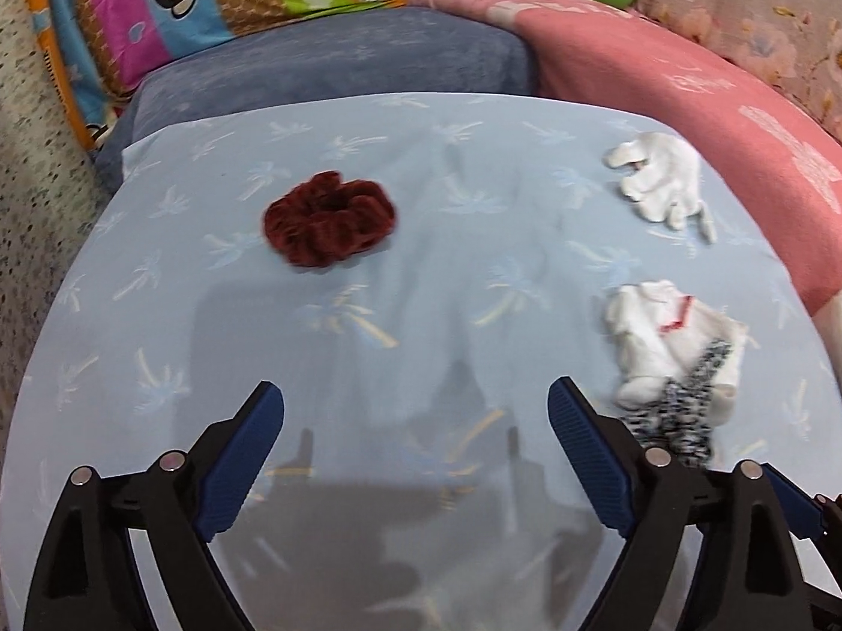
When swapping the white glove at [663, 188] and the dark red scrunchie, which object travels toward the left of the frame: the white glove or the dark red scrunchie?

the white glove

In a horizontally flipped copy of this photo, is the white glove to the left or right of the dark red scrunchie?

left

